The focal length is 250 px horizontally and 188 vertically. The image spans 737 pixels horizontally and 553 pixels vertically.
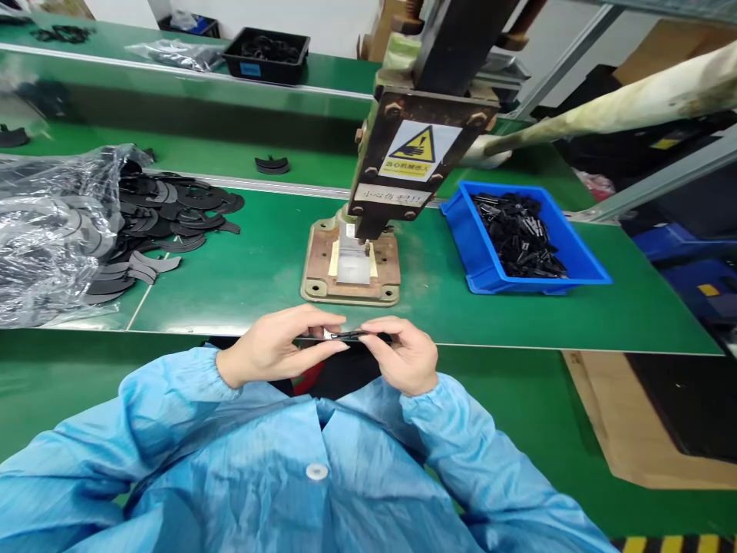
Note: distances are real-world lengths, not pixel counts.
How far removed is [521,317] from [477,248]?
204 mm

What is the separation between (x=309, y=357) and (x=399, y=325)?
0.11m

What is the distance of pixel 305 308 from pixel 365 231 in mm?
152

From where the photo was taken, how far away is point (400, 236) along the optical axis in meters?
0.53

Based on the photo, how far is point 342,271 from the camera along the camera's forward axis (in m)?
0.38

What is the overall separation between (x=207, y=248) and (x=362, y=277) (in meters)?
0.29

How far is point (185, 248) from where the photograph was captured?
398mm

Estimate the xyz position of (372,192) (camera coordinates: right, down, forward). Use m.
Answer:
(0.003, -0.111, 0.242)

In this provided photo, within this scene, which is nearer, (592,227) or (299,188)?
(299,188)

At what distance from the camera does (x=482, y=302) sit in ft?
1.67

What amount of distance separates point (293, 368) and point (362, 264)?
0.22 m

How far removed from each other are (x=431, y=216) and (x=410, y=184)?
39.0cm

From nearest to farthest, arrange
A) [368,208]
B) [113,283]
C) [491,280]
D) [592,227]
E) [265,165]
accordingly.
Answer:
[368,208] → [113,283] → [491,280] → [265,165] → [592,227]

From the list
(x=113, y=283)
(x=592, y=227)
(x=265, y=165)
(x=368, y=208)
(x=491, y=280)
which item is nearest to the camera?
(x=368, y=208)

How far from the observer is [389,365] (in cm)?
30.0

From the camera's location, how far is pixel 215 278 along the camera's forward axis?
378 mm

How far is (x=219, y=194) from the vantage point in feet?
1.55

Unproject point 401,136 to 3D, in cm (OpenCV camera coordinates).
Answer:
(2.3, -13.8, 18.4)

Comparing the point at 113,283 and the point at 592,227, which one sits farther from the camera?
the point at 592,227

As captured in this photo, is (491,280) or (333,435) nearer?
(333,435)

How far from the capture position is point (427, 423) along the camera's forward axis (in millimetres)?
314

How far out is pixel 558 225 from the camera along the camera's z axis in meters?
0.59

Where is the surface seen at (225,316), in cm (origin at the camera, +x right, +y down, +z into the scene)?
(-21.8, 8.2, 34.7)
